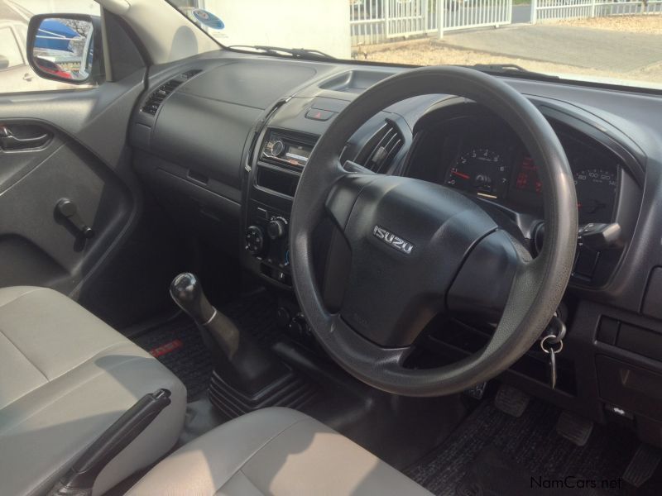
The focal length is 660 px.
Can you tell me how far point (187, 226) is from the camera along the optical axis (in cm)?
262

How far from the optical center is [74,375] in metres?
1.54

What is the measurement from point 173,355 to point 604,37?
1.92m

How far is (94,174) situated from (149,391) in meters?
1.25

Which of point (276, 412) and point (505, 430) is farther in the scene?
point (505, 430)

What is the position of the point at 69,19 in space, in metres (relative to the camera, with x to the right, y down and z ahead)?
(-1.02, -0.89, 2.60)

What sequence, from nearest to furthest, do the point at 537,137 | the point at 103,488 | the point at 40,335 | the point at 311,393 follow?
1. the point at 537,137
2. the point at 103,488
3. the point at 40,335
4. the point at 311,393

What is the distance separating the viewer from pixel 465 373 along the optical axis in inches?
40.4

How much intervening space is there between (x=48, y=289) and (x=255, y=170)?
689 mm

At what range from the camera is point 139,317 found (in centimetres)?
275

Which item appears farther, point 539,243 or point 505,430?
point 505,430

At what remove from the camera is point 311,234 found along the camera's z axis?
54.4 inches

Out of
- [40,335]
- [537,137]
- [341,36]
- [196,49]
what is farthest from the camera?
[341,36]

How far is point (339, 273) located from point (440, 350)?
1.42 ft

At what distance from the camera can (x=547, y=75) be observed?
1757mm

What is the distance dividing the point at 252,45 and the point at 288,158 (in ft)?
3.56

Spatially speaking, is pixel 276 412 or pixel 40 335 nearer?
pixel 276 412

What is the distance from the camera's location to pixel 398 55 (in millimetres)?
2270

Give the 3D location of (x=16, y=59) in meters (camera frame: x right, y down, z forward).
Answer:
(-1.24, -0.75, 2.63)

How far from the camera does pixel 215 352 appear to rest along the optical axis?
1980 mm

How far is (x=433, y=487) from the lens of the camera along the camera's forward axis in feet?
6.66

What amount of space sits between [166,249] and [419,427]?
1302 millimetres

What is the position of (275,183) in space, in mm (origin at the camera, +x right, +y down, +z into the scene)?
(-160, -186, 1897)
